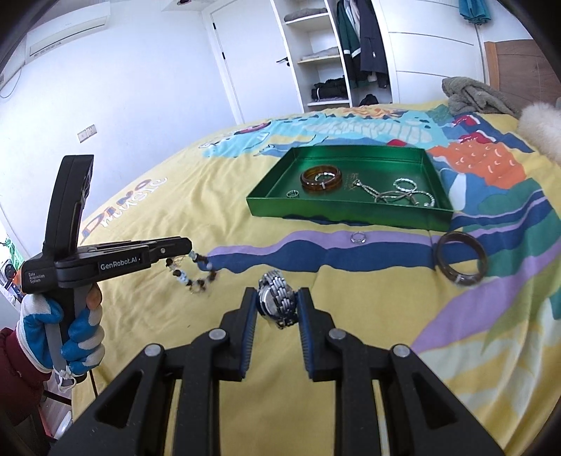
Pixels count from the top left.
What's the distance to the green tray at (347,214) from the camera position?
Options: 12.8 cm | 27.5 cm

27.5 cm

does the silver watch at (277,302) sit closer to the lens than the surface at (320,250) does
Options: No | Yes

Yes

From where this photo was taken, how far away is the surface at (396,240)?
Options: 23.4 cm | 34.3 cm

23.4 cm

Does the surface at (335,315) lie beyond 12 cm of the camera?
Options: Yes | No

Yes

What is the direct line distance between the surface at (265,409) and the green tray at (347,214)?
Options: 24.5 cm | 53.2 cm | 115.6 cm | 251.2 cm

24.5 cm

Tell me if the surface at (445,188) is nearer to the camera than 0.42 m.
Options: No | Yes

Yes

